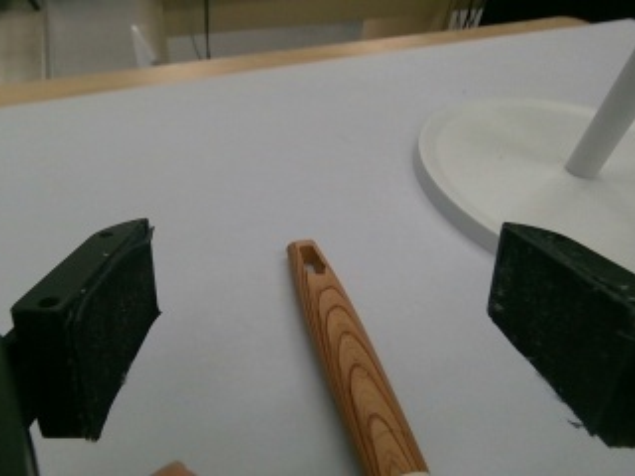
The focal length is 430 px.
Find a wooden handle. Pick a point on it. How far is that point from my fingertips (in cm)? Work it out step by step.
Where the fingertips would meet: at (316, 266), depth ≈ 11.4 cm
Wooden handle: at (362, 393), depth ≈ 15.4 cm
Forward = object depth - fingertip depth = 15.4 - 11.4 = 4.0 cm
Right of the fingertips ≈ 2.0 cm
Down from the fingertips ≈ 4.8 cm
Straight-line distance = √(forward² + right² + down²) = √(4.0² + 2.0² + 4.8²) = 6.6 cm
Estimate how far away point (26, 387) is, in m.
0.070
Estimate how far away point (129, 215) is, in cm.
25.2
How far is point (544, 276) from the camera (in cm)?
8.7
